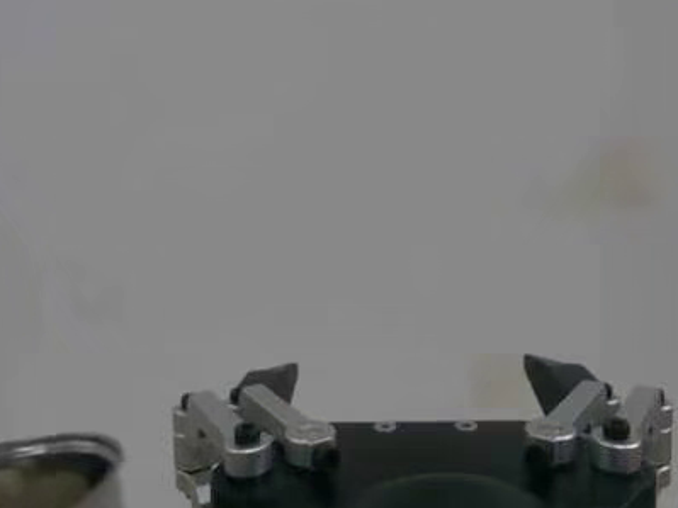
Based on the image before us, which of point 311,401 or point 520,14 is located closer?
point 520,14

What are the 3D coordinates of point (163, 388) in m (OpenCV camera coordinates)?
(-0.187, 0.144, 0.623)

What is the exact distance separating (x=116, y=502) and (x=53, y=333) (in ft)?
1.280

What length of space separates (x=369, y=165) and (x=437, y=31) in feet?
0.484

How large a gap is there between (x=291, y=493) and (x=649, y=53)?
53.9cm

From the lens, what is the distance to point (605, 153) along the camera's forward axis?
1.704 ft

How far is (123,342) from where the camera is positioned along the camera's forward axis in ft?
2.059

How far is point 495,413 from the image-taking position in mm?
556

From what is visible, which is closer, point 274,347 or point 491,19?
point 491,19

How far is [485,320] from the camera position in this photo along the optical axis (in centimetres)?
55.2

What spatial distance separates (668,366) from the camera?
522 millimetres

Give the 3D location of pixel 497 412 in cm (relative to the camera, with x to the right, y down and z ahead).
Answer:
(16.0, 15.9, 55.6)

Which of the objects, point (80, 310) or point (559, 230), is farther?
point (80, 310)

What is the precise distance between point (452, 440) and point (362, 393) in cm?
43.2

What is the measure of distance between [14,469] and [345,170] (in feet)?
1.206

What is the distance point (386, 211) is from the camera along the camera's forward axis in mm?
563

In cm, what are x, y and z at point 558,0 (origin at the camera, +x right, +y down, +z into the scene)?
(21.1, -24.4, 51.6)

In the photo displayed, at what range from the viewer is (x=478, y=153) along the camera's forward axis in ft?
1.777

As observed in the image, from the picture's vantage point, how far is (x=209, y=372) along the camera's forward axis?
0.611 m

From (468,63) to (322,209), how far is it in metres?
0.205

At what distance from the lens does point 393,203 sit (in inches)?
22.08
